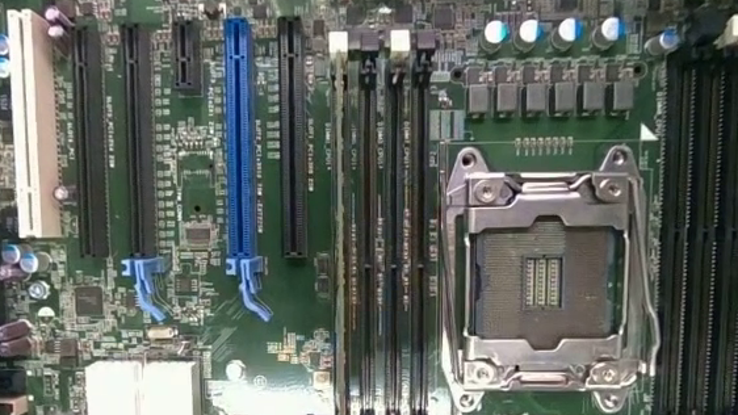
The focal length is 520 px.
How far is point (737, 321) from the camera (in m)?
0.193
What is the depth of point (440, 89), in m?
0.198
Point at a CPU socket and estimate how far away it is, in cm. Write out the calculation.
Position in the image: (546, 292)
Edges: (549, 174), (551, 391)
Span in the image = √((551 - 549)² + (391 - 174)²) = 217 px
Actual span ≈ 8.3 cm
Distance from the camera = focal length × actual span / span in the image = 520 × 8.3 / 217 = 19.9 cm
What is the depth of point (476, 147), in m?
0.199
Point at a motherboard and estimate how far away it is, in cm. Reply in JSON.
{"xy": [412, 193], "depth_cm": 20.0}
